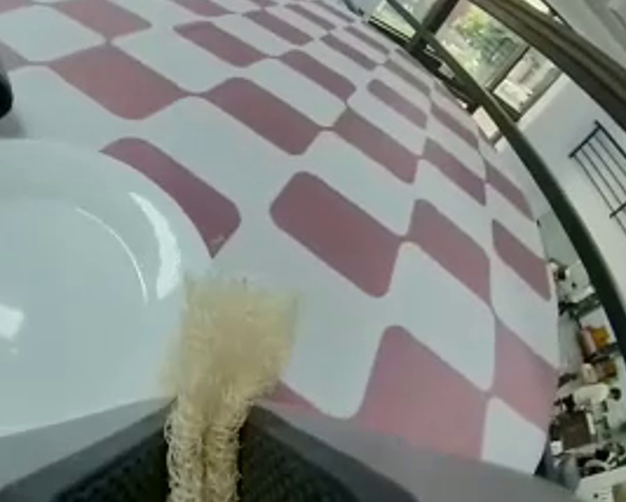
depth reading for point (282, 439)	8.7 centimetres
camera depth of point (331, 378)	16.2 centimetres
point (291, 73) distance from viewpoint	32.8 centimetres
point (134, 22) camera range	25.5 centimetres
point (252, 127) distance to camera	23.9 centimetres
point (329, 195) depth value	23.8 centimetres
